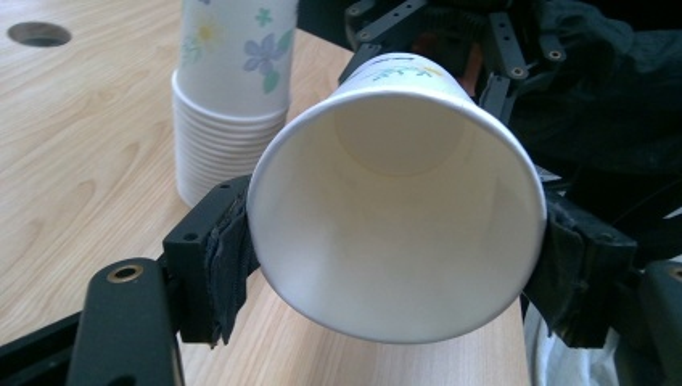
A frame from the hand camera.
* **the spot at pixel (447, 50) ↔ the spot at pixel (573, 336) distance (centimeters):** 18.8
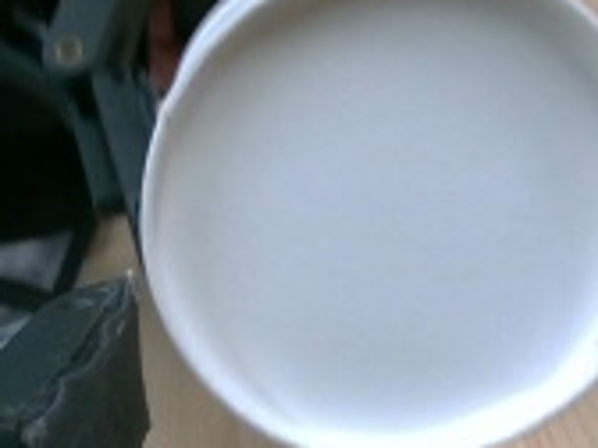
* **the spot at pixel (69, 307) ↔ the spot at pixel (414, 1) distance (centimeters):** 5.4
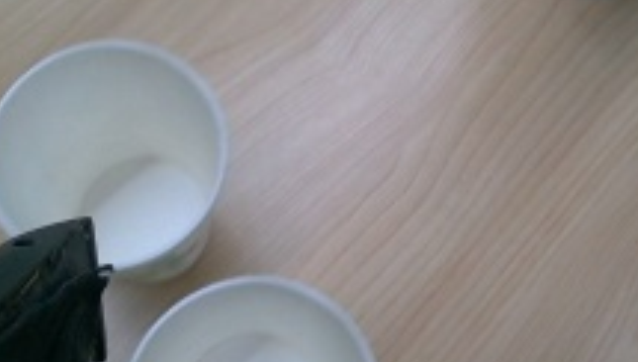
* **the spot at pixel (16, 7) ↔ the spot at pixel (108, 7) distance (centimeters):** 4.1
